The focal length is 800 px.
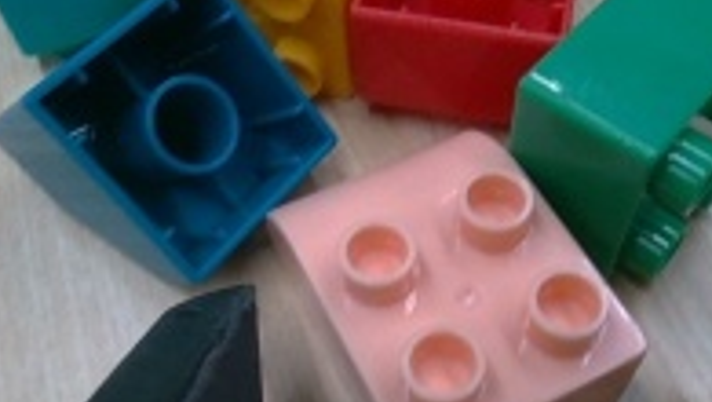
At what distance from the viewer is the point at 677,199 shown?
0.317 ft

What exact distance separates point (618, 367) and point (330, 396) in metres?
0.040

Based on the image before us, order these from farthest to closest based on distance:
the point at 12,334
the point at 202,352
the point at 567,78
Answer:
1. the point at 12,334
2. the point at 567,78
3. the point at 202,352

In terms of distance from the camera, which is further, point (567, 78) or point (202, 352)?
point (567, 78)

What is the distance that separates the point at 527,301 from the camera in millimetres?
89

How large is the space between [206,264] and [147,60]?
0.029 metres

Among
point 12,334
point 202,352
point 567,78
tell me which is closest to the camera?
point 202,352

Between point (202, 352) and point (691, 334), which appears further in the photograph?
point (691, 334)

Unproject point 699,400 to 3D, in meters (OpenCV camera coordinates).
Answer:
(0.047, 0.027, 0.104)

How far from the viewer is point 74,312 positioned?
119mm

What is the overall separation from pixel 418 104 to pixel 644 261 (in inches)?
1.72

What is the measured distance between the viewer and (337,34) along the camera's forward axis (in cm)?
12.7

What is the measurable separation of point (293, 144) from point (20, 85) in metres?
0.056

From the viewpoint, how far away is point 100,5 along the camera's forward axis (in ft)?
0.458

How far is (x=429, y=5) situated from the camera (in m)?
0.130

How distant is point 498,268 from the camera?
9.6 centimetres

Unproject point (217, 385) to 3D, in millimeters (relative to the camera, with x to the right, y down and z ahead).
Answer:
(-13, 18, 75)

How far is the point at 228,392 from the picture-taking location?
78 millimetres

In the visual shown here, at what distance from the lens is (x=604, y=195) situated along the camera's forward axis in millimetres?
99

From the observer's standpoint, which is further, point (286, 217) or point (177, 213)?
point (177, 213)

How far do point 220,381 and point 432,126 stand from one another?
0.229 feet

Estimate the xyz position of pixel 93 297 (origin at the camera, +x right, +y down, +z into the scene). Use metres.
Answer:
(-0.039, 0.015, 0.120)
